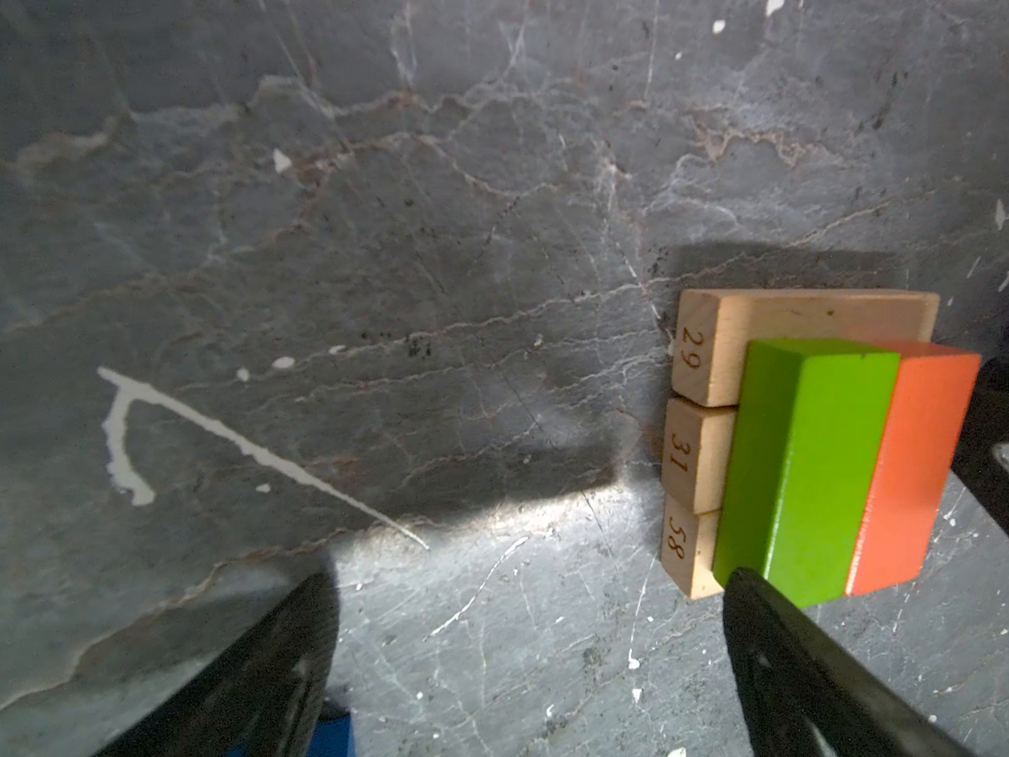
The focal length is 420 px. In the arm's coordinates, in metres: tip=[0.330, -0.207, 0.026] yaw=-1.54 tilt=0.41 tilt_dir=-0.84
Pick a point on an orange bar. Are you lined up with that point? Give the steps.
Orange bar: at (938, 371)
Where the gripper would land: (510, 556)
Error right in the picture ~ 0.096 m
Error up in the picture ~ 0.045 m
Picture right, in the arm's axes = (cos(yaw), sin(yaw)) = (cos(-1.54), sin(-1.54)) = (0.031, -1.000)
Picture up, in the arm's axes = (-sin(yaw), cos(yaw)) = (1.000, 0.031)
Move = error right * picture right + error up * picture up = 0.096 * (0.031, -1.000) + 0.045 * (1.000, 0.031) = (0.048, -0.095) m
New position = tip + move = (0.330, -0.207) + (0.048, -0.095) = (0.378, -0.302) m
Length of the move = sqrt(0.048**2 + (-0.095)**2) = 0.106 m
Lined up (within 0.02 m)? 0.106 >= 0.02, so no
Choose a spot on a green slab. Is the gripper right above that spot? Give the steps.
Green slab: at (816, 385)
Where the gripper would land: (510, 556)
Error right in the picture ~ 0.058 m
Error up in the picture ~ 0.045 m
Picture right, in the arm's axes = (cos(yaw), sin(yaw)) = (cos(-1.54), sin(-1.54)) = (0.031, -1.000)
Picture up, in the arm's axes = (-sin(yaw), cos(yaw)) = (1.000, 0.031)
Move = error right * picture right + error up * picture up = 0.058 * (0.031, -1.000) + 0.045 * (1.000, 0.031) = (0.047, -0.057) m
New position = tip + move = (0.330, -0.207) + (0.047, -0.057) = (0.377, -0.264) m
Length of the move = sqrt(0.047**2 + (-0.057)**2) = 0.074 m
Lined up (within 0.02 m)? 0.074 >= 0.02, so no
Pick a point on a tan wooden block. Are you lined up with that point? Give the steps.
Tan wooden block: at (699, 429)
Where the gripper would land: (510, 556)
Error right in the picture ~ 0.043 m
Error up in the picture ~ 0.033 m
Picture right, in the arm's axes = (cos(yaw), sin(yaw)) = (cos(-1.54), sin(-1.54)) = (0.031, -1.000)
Picture up, in the arm's axes = (-sin(yaw), cos(yaw)) = (1.000, 0.031)
Move = error right * picture right + error up * picture up = 0.043 * (0.031, -1.000) + 0.033 * (1.000, 0.031) = (0.034, -0.042) m
New position = tip + move = (0.330, -0.207) + (0.034, -0.042) = (0.364, -0.249) m
Length of the move = sqrt(0.034**2 + (-0.042)**2) = 0.054 m
Lined up (within 0.02 m)? 0.054 >= 0.02, so no
